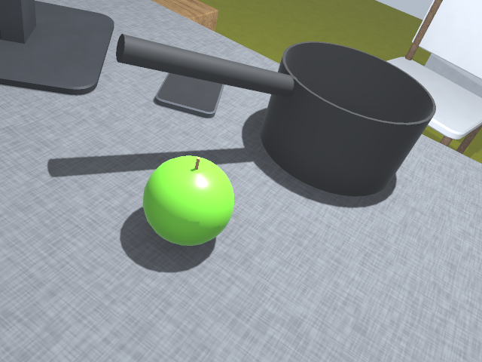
The camera sees the spot at pixel 279,51 at a depth of 270.8 cm.
The camera sees the spot at pixel 186,166 at a depth of 31.9 cm.
The distance between the camera and the spot at pixel 289,19 comes out to 322.3 cm.
Between the pot seen at 310,121 and the spot at pixel 351,90, the one more in the foreground is the pot seen at 310,121.
Going straight from the spot at pixel 267,125 to the pot seen at 310,121 covers 7.2 cm.
The distance separating the spot at pixel 351,90 and the spot at pixel 186,166 is roughly 30.8 cm.
The camera is separated from the spot at pixel 361,92 by 54.0 cm.
